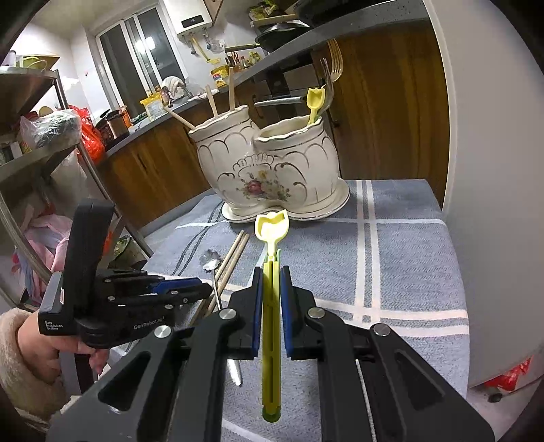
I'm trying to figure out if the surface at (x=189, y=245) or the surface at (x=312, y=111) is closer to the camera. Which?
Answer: the surface at (x=312, y=111)
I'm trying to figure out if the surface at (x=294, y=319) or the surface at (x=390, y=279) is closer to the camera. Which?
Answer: the surface at (x=294, y=319)
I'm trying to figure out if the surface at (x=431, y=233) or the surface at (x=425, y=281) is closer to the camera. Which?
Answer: the surface at (x=425, y=281)
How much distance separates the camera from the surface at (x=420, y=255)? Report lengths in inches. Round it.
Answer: about 7 inches
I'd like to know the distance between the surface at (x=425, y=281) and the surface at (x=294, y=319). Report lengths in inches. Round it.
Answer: about 6 inches
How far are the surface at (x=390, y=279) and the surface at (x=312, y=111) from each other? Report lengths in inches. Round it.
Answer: about 7 inches
